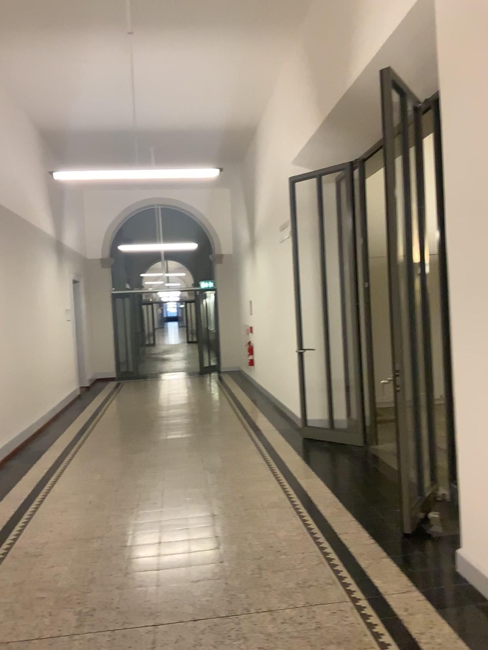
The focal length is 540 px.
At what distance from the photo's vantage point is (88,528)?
398cm

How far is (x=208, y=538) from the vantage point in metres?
3.67

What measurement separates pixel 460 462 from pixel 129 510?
101 inches

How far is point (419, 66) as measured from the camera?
387 centimetres

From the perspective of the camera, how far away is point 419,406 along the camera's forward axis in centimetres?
394

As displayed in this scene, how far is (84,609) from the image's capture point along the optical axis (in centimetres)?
288

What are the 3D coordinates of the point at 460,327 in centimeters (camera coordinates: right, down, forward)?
(120, 5, 297)

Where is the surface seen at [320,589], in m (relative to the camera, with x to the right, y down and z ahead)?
(0.42, 1.49, 2.96)

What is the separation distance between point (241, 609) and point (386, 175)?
8.91 ft

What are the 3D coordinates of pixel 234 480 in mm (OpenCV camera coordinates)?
(-82, 1459, 4863)

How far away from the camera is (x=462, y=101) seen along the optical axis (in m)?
2.76

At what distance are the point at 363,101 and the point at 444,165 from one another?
1.98 meters

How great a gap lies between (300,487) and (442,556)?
4.95 feet

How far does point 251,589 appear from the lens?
9.82 ft

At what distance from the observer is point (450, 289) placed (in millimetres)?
3008

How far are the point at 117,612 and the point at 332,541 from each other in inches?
56.5

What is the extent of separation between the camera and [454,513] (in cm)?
314
